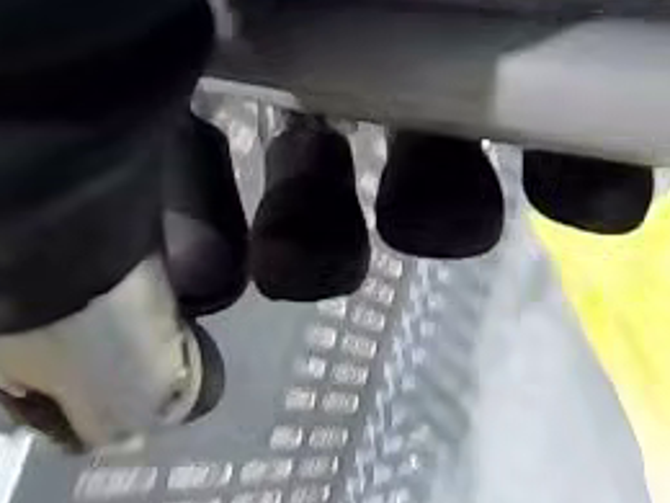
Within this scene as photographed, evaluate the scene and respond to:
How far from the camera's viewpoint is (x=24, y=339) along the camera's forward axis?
0.239 feet

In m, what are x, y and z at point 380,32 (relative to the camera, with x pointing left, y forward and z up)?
(-0.005, 0.084, 0.024)

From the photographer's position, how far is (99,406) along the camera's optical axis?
0.09 meters

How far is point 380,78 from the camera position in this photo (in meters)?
0.09

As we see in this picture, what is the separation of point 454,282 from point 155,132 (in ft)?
1.03

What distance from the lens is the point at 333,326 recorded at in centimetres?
32.5

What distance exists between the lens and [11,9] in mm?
49

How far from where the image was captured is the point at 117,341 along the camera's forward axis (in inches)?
3.15

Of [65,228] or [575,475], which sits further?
[575,475]

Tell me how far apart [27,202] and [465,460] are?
1.096ft

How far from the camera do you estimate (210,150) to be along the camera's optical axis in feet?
0.42

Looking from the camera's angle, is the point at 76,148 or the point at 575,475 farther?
the point at 575,475

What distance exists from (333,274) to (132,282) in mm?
57

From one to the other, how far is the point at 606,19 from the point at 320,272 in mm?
65

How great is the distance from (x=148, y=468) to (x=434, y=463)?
0.16 m

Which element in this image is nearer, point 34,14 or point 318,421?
point 34,14

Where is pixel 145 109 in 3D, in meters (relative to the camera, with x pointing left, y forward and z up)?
(0.015, 0.061, 0.011)

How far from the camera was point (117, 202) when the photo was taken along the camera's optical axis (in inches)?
2.59

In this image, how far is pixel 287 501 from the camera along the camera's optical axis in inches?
12.76

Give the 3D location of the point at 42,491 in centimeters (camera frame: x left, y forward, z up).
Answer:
(8.2, 21.6, -6.7)
